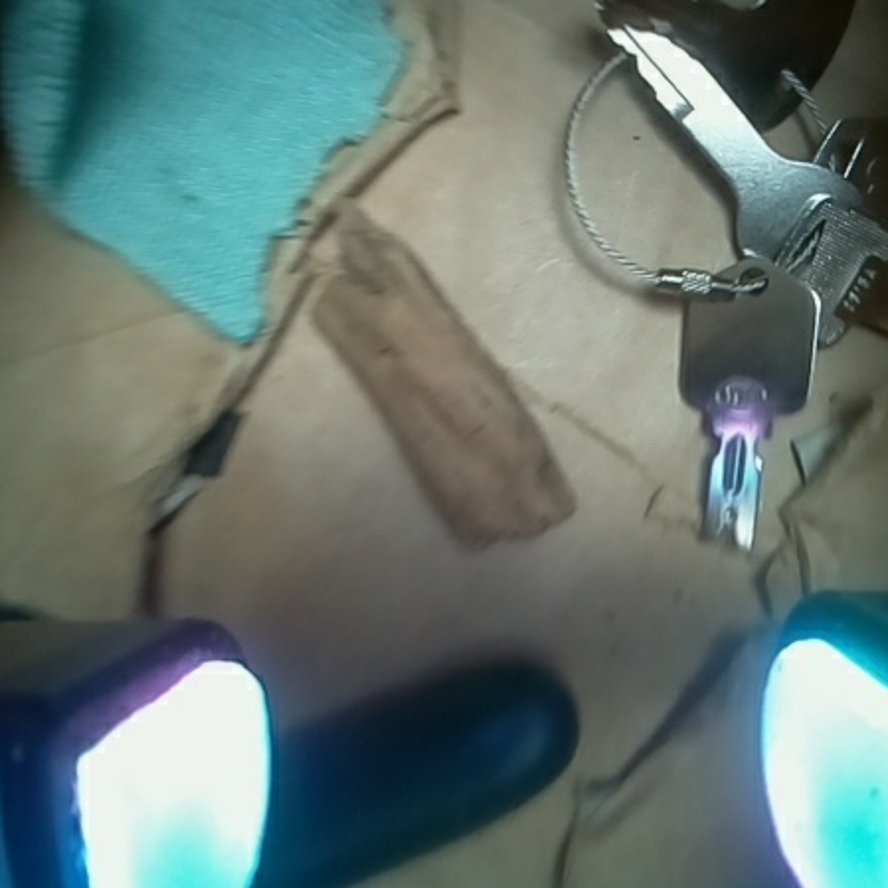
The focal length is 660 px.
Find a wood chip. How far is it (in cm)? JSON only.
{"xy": [442, 392], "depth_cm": 11.4}
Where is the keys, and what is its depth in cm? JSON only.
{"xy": [754, 283], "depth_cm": 11.8}
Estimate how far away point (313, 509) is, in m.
0.118
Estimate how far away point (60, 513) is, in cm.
11.5
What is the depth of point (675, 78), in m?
0.113
